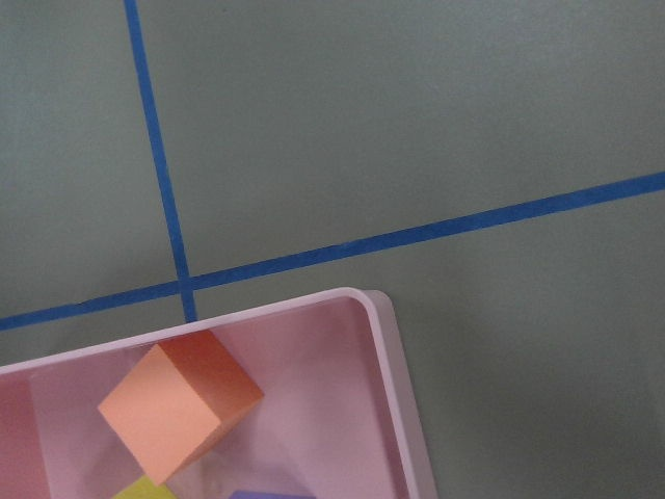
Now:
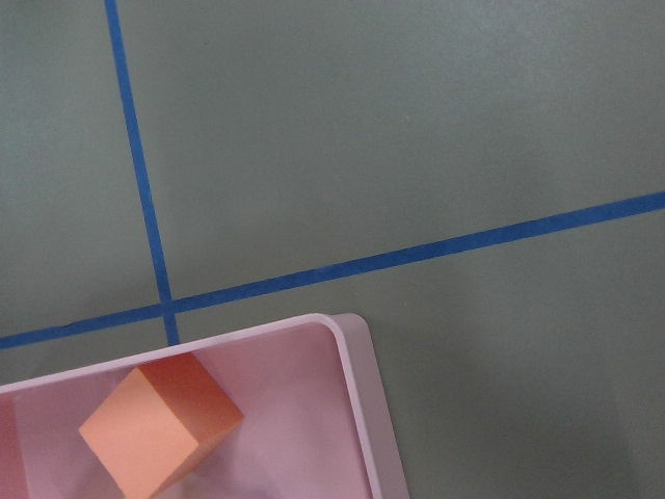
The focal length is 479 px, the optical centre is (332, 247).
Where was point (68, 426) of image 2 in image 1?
[85, 404]
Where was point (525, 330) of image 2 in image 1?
[556, 307]
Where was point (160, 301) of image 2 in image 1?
[177, 278]
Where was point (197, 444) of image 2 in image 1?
[219, 421]
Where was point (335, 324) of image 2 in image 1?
[367, 299]
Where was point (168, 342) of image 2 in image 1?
[186, 319]
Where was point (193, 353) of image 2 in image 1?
[213, 330]
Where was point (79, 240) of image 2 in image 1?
[94, 216]
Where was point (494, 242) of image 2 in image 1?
[525, 216]
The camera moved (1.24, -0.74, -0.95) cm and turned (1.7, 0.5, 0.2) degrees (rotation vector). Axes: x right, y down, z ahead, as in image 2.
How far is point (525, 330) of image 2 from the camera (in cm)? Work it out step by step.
Same point in image 1: (556, 307)
Lens distortion: small
Corrected for the turn = (556, 307) rotated by (-1.7, -0.5, -0.2) degrees = (552, 320)
Parallax in x = 552 - 525 = 27 px
Pixels from centre = 552 - 332 = 220 px
Depth = (focal length · move right - pixels from centre · move ahead) / parallax = (479 · 1.24 - 220 · (-0.95)) / 27 = (593.96 - (-209)) / 27 = 802.96 / 27 = 29.7 cm
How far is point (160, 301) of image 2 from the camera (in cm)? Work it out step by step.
Same point in image 1: (177, 278)
Lens distortion: small
Corrected for the turn = (177, 278) rotated by (-1.7, -0.5, -0.2) degrees = (172, 293)
Parallax in x = 172 - 160 = 12 px
Pixels from centre = 172 - 332 = -160 px
Depth = (focal length · move right - pixels from centre · move ahead) / parallax = (479 · 1.24 - (-160) · (-0.95)) / 12 = (593.96 - 152) / 12 = 441.96 / 12 = 36.8 cm
